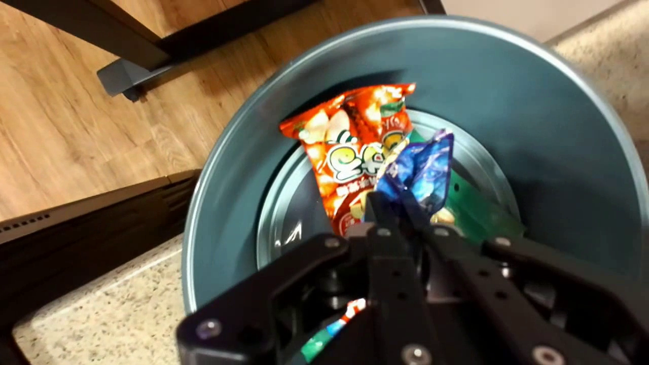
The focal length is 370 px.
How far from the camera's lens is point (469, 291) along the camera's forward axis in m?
0.097

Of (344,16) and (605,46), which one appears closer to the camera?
(605,46)

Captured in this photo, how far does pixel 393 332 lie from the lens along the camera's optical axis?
0.075 m

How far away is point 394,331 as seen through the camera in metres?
0.076

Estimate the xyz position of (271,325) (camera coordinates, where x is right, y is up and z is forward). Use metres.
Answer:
(-0.013, -0.034, 0.088)

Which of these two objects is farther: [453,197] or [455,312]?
[453,197]

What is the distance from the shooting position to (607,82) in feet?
1.223

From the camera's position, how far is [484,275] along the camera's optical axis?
9.9 cm

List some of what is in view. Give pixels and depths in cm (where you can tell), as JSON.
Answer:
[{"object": "blue packet", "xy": [423, 173], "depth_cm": 17.8}, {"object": "deep teal bowl", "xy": [573, 162]}, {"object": "speckled counter", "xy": [102, 304], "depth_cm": 33.8}, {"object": "printed red packet", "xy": [350, 152], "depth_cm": 26.1}, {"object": "green packet", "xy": [479, 215], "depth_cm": 29.9}]

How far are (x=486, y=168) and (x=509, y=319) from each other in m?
0.245

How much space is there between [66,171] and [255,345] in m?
1.313

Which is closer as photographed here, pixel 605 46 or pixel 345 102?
pixel 345 102

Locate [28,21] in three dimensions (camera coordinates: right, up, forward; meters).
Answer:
(-0.869, 0.472, 1.084)

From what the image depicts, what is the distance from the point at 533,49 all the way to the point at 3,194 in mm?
1443

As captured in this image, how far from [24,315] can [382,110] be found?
0.382 metres

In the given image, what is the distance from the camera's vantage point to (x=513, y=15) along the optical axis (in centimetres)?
80.4

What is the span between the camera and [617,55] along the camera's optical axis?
0.370m

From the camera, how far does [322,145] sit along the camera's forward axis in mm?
260
